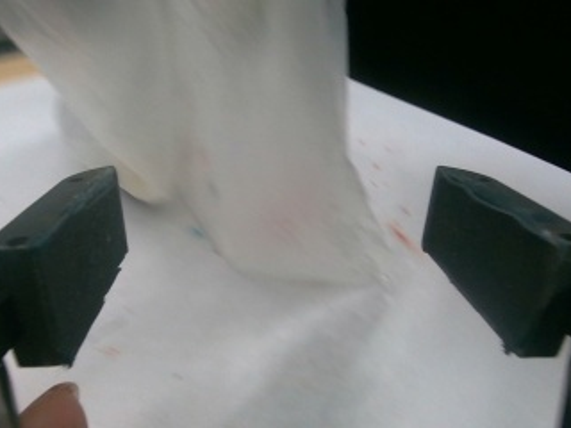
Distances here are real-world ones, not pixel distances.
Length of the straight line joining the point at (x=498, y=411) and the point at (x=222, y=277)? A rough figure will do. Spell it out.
sixteen centimetres
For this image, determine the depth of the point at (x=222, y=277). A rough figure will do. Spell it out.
twenty-four centimetres
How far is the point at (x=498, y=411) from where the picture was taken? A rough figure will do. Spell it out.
twenty-one centimetres
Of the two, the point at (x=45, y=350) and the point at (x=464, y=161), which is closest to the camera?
the point at (x=45, y=350)
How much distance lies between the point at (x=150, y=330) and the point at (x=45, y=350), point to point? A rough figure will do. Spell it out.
fourteen centimetres
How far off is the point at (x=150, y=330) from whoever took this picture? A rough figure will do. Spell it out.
twenty centimetres
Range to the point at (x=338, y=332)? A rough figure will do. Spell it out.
twenty-two centimetres
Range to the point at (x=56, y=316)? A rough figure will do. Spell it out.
seven centimetres
